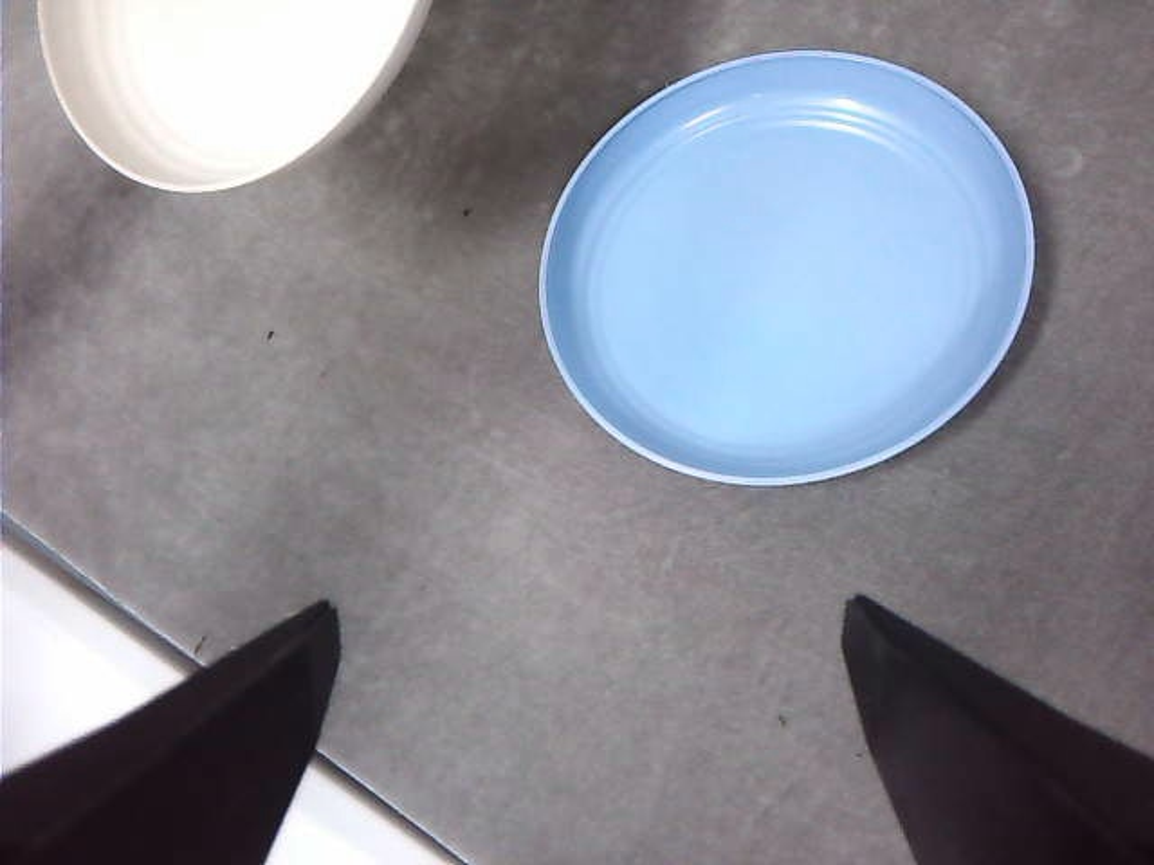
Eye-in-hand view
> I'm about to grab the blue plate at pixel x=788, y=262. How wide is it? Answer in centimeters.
It measures about 20.0 centimeters.
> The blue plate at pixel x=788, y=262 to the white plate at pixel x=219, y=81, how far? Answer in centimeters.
Somewhere around 26.4 centimeters.
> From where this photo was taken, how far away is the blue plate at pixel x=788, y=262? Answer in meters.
I'd estimate 0.358 meters.
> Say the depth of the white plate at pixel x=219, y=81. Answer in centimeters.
Around 36.1 centimeters.
